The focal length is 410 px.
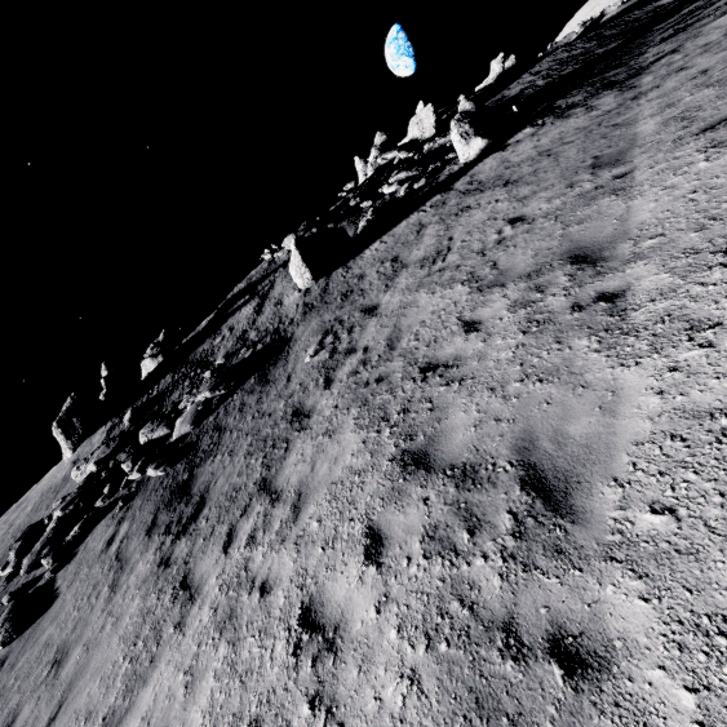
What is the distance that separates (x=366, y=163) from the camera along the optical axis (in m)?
43.7

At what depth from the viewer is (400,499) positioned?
4.79 meters

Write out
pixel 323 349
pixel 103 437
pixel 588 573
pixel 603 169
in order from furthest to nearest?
pixel 103 437 → pixel 323 349 → pixel 603 169 → pixel 588 573

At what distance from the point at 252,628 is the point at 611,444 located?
15.0 feet

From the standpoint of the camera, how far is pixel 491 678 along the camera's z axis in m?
2.69

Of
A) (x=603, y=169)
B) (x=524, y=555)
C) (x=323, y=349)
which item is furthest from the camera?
(x=323, y=349)

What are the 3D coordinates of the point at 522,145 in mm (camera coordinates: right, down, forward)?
(5824, -8003, 15684)

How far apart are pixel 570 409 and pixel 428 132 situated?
3114cm

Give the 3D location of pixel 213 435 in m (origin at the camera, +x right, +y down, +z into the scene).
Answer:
(-4.58, 2.22, 12.42)

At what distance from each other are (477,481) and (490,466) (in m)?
0.20

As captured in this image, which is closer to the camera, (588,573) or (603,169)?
(588,573)

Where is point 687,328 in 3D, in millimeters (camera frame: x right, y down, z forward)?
(2944, -311, 3832)

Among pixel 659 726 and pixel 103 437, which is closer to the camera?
pixel 659 726

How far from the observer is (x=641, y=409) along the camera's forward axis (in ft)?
11.6

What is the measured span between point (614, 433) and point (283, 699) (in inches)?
154

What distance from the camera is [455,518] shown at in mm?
4005

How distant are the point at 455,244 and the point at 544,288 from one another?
5483 mm

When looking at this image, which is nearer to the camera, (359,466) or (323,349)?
(359,466)

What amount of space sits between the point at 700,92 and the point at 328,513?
1061 cm

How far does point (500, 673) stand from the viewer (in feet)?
8.79

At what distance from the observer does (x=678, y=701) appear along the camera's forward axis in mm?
2012

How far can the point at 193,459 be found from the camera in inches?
472

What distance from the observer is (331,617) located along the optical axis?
4127mm
